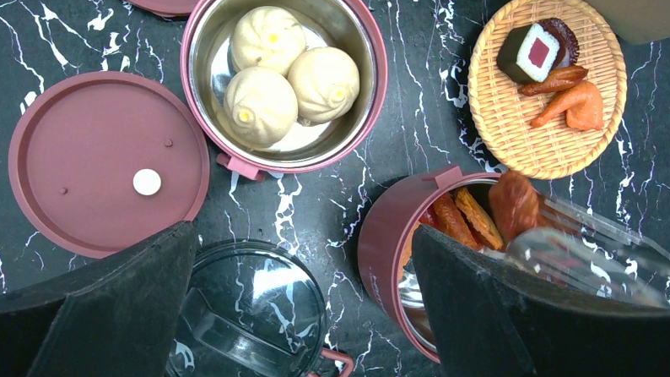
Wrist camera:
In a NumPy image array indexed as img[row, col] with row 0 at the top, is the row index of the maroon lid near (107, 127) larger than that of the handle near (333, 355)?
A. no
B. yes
A
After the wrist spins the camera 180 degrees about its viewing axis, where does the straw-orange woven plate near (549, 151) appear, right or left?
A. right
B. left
B
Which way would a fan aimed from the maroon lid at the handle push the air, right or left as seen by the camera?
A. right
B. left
A
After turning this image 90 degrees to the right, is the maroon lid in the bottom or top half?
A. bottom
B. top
B
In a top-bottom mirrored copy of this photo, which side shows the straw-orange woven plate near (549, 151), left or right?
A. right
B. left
A
